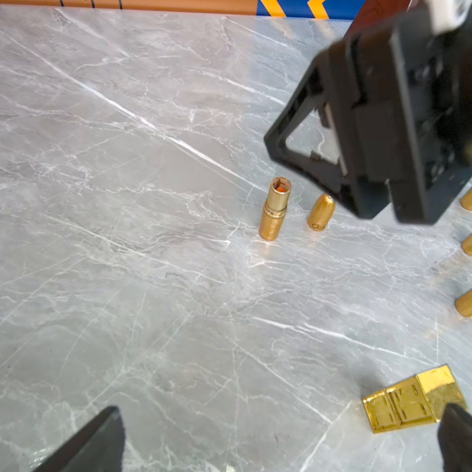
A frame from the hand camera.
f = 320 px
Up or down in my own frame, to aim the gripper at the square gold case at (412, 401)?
down
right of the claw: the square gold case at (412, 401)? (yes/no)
yes
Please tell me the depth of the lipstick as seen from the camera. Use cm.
25.4
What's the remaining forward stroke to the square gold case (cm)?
6.1
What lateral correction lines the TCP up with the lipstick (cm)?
left: 0.7
